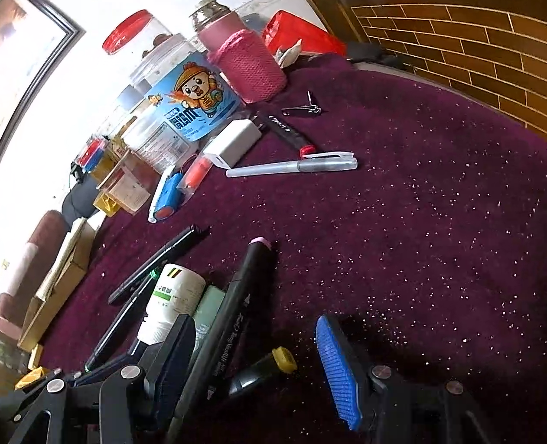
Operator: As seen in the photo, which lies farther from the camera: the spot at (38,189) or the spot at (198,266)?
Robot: the spot at (38,189)
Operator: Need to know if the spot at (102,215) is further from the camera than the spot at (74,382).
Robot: yes
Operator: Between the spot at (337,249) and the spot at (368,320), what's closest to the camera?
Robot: the spot at (368,320)
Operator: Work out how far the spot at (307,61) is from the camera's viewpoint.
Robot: roughly 32.3 cm
